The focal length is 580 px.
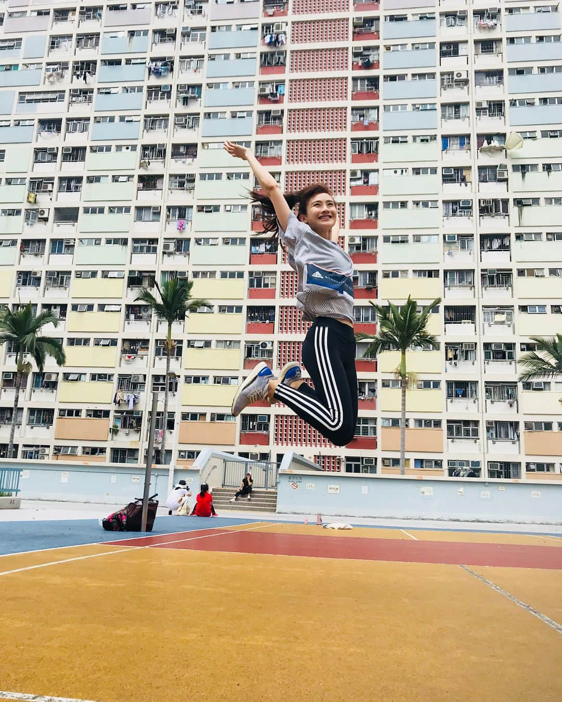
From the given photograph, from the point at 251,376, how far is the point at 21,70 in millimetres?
49188

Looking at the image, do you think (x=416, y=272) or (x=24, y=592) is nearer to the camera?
(x=24, y=592)

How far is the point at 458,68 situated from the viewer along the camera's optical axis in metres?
39.3

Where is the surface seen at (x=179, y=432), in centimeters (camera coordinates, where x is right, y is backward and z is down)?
(-641, -3669, 516)

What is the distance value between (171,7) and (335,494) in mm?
39011

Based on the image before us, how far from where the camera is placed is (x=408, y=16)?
4059cm

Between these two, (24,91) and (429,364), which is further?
(24,91)

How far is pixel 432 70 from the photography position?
130 feet

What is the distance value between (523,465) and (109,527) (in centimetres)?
2941

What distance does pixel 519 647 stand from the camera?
2930mm

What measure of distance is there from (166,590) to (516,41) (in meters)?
45.0

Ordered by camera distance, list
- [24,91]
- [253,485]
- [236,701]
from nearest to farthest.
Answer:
[236,701] < [253,485] < [24,91]

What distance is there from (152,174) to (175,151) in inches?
95.2

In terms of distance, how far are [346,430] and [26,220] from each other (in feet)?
142

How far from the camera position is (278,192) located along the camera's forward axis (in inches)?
169

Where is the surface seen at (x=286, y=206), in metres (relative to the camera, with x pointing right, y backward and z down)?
(0.04, -4.42, -1.11)

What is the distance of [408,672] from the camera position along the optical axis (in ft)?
8.14

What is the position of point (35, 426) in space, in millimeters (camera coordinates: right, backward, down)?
(-16098, -37906, 4957)

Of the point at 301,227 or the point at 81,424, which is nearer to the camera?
the point at 301,227

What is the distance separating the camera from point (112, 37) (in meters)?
43.6

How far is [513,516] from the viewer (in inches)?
856

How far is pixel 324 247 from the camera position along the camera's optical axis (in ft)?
14.4

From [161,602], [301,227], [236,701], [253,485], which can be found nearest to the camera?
[236,701]
